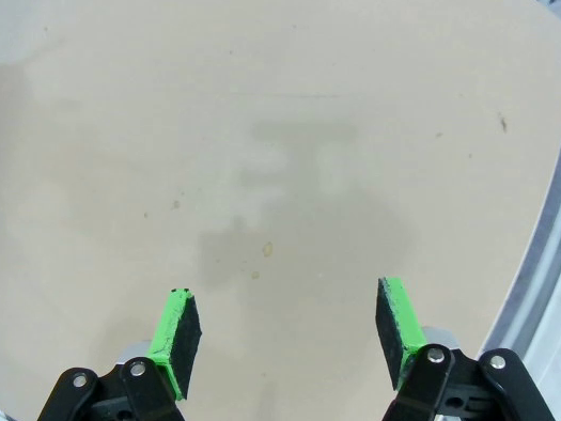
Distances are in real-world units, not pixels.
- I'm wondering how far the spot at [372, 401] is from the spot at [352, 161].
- 22.6 centimetres.
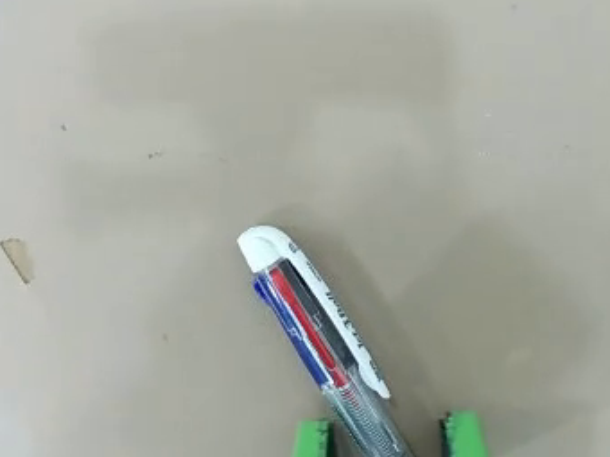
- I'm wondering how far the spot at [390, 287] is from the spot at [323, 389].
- 2.8 centimetres.
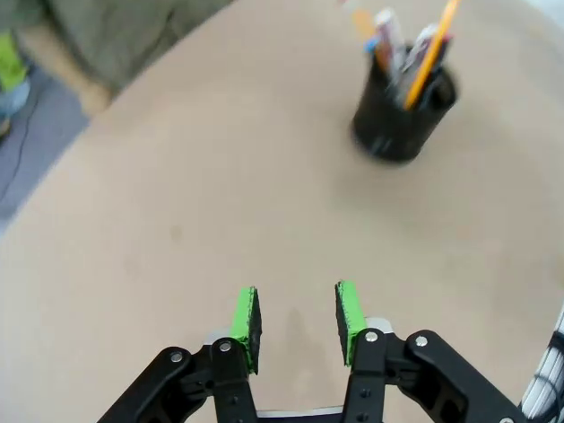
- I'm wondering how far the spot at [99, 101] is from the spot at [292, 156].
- 46.7 centimetres.
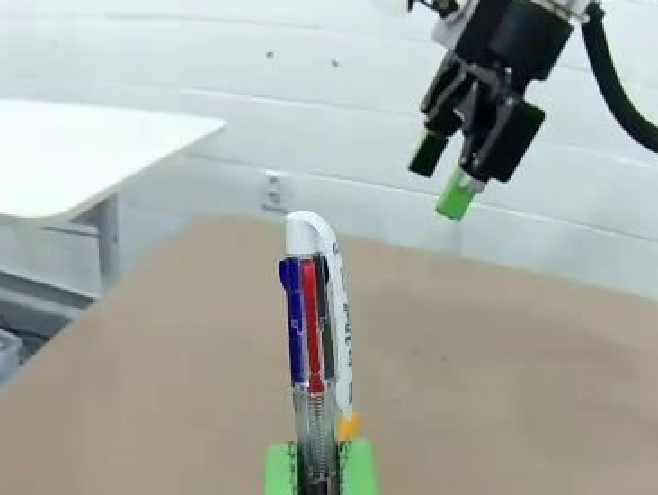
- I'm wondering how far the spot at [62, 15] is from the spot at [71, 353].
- 155.8 centimetres.
